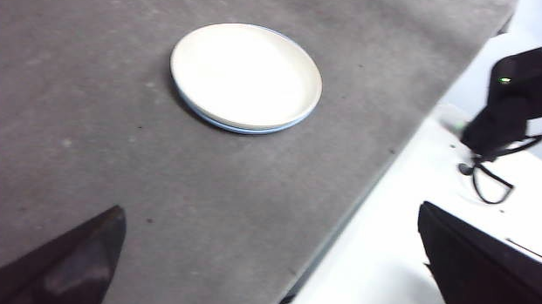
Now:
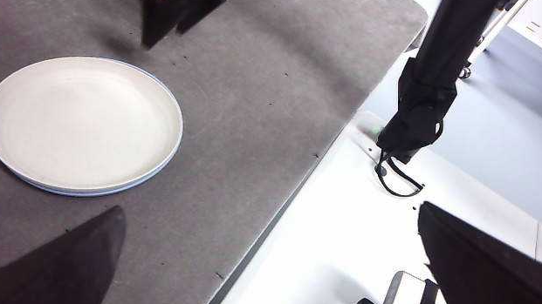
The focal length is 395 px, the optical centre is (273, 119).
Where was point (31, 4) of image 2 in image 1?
[116, 4]
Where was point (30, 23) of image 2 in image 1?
[115, 21]
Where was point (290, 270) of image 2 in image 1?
[364, 271]
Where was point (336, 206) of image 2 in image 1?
[414, 206]
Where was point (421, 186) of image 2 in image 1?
[512, 186]
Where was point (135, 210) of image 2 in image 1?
[211, 202]
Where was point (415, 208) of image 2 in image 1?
[505, 212]
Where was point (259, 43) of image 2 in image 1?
[332, 33]
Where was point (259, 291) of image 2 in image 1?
[333, 290]
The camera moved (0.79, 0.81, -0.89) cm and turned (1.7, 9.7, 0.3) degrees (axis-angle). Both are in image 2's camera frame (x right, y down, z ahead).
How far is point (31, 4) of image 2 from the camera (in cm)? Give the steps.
In image 1: (116, 4)
Lens distortion: small
Without the rotation = (116, 4) rotated by (-1.7, -9.7, -0.3) degrees = (33, 8)
Disparity in y = 8 − 4 = 4 px, too small to triangulate
Depth by eye ≈ 57.4 cm
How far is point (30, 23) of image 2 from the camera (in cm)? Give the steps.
In image 1: (115, 21)
Lens distortion: small
Without the rotation = (115, 21) rotated by (-1.7, -9.7, -0.3) degrees = (32, 26)
Disparity in y = 26 − 23 = 3 px, too small to triangulate
Depth by eye ≈ 55.1 cm
